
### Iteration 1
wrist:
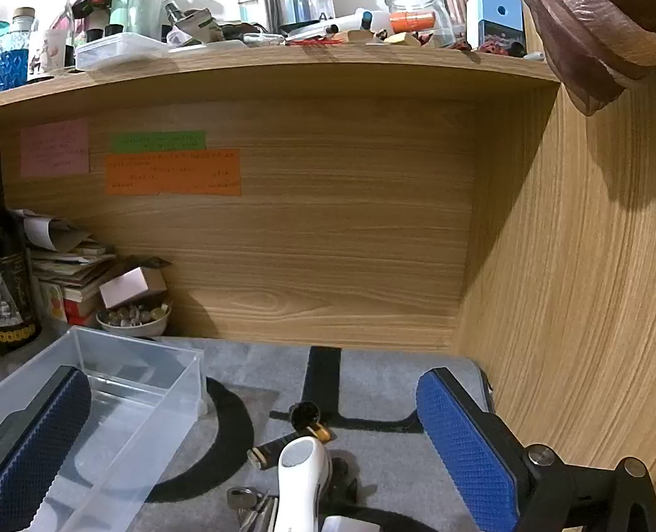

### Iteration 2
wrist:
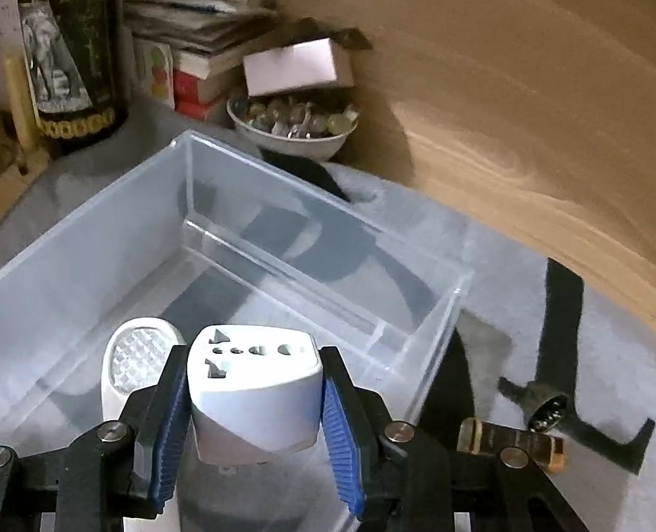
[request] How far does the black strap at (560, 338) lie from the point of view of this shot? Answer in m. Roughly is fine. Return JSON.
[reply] {"value_m": 0.26}
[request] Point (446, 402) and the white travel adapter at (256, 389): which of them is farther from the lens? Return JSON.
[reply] {"value": "point (446, 402)"}
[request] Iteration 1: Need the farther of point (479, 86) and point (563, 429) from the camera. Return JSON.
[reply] {"value": "point (479, 86)"}
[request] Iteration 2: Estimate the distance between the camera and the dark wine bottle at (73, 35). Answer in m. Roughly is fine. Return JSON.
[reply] {"value_m": 0.18}
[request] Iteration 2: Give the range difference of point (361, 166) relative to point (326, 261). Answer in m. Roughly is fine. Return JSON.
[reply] {"value_m": 0.18}
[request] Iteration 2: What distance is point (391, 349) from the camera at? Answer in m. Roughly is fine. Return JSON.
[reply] {"value_m": 0.21}
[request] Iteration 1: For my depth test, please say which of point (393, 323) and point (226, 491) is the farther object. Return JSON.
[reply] {"value": "point (393, 323)"}
